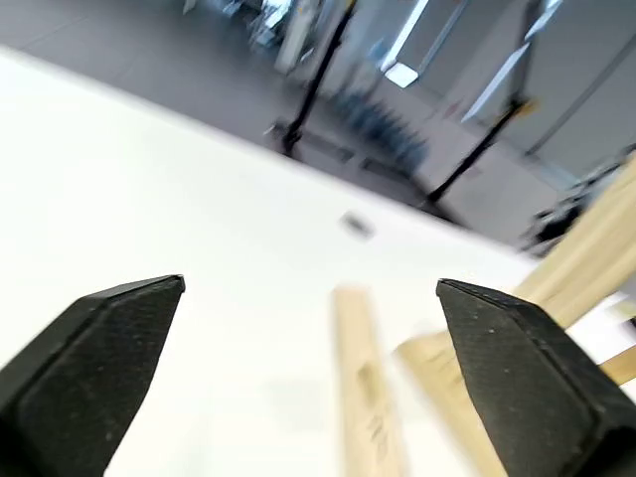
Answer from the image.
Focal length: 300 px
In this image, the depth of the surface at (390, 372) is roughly 27.6 cm.
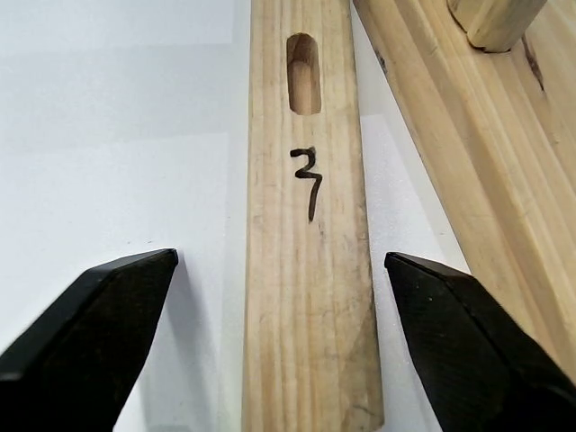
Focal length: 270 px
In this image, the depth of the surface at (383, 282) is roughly 10.2 cm.
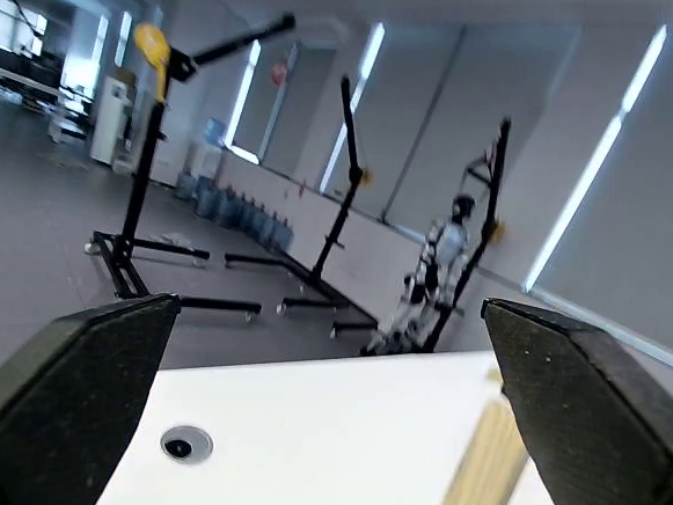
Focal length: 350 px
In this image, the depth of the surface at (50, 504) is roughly 5.2 cm.
